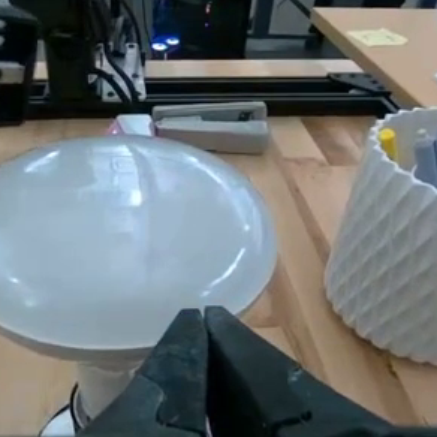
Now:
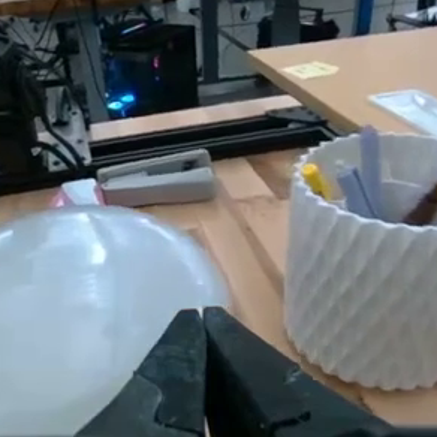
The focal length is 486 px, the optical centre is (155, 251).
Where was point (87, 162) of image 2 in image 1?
[142, 98]
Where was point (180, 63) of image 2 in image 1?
[233, 12]
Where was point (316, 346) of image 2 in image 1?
[356, 309]
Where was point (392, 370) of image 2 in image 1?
[427, 344]
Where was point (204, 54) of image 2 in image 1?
[258, 6]
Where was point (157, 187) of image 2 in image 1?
[211, 134]
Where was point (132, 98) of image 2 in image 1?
[177, 41]
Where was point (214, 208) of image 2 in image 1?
[264, 164]
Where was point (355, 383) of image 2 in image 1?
[386, 351]
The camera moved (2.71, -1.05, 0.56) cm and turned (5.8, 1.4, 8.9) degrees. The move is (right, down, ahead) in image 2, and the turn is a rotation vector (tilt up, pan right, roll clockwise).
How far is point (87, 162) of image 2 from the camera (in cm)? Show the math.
Match in image 1: (142, 98)
Lens distortion: small
Without the rotation = (142, 98) rotated by (-5.8, -1.4, -8.9) degrees = (111, 155)
Shift in x = 111 − 87 = 24 px
Pixels from centre = 111 − 155 = -44 px
Depth = (focal length × move right − pixels from centre × move ahead) ÷ shift = (486 × 2.71 − (-44) × 0.56) ÷ 24 = (1317.06 − (-24.64)) ÷ 24 = 1341.7 ÷ 24 = 55.9 cm
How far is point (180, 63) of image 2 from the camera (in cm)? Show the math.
Match in image 1: (233, 12)
Lens distortion: small
Without the rotation = (233, 12) rotated by (-5.8, -1.4, -8.9) degrees = (185, 63)
Shift in x = 185 − 180 = 5 px, too small to triangulate
Estimated depth ≈ 237.7 cm
